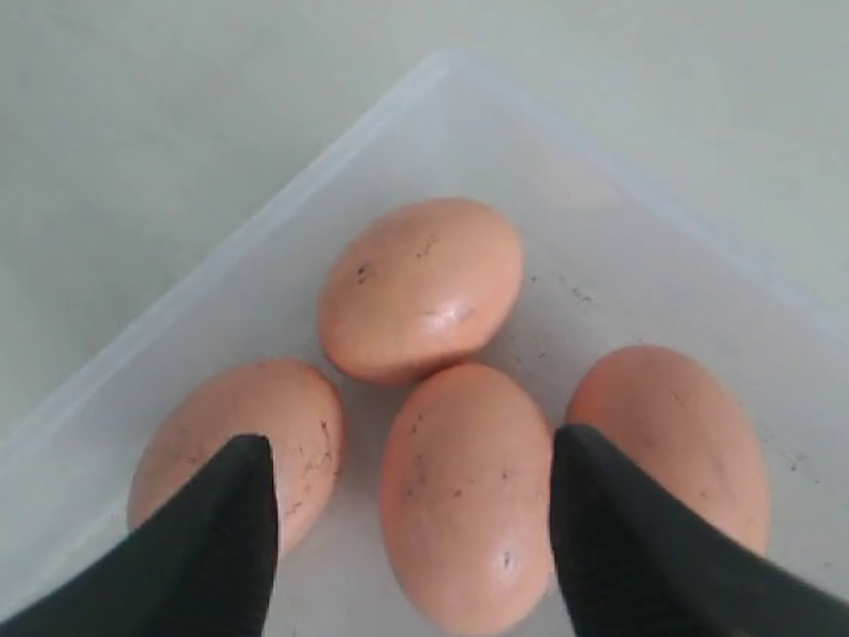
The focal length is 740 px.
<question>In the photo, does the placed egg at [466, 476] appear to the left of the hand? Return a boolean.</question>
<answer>False</answer>
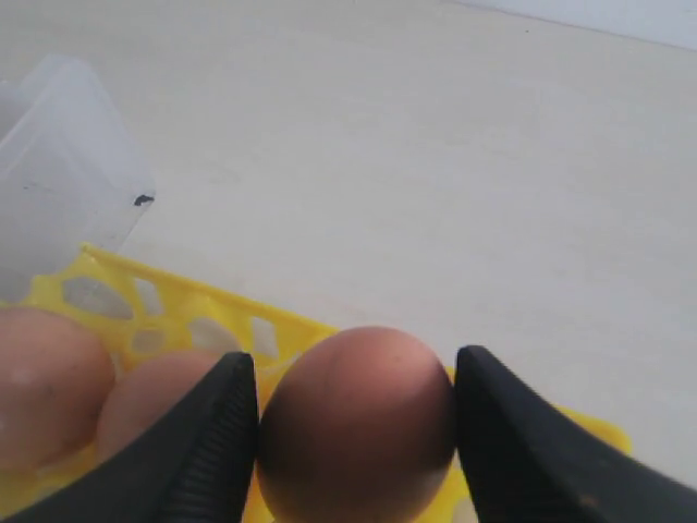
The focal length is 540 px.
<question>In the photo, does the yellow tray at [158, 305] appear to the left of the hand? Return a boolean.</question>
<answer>True</answer>
